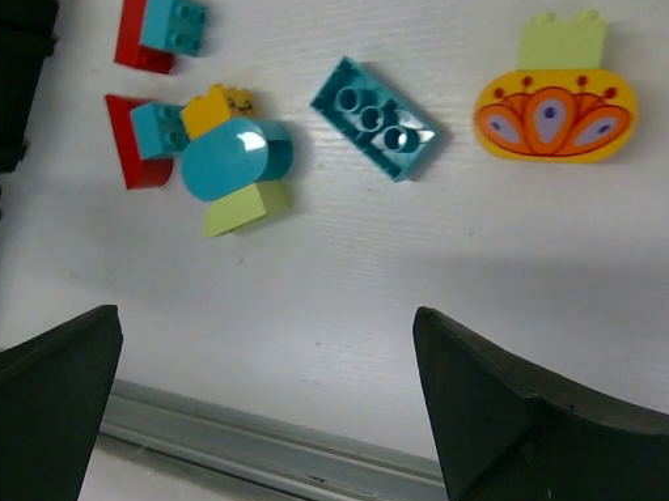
<question>For the sentence 'the lime green lego seen at <554, 45> is ___ than the cyan lego seen at <385, 126>', which word would give a correct statement, bigger or smaller?</question>
<answer>Smaller</answer>
<question>If each were laid down on its own shelf, which would need the shorter shelf, the lime green lego seen at <554, 45> or the cyan lego seen at <385, 126>?</question>
<answer>The lime green lego</answer>
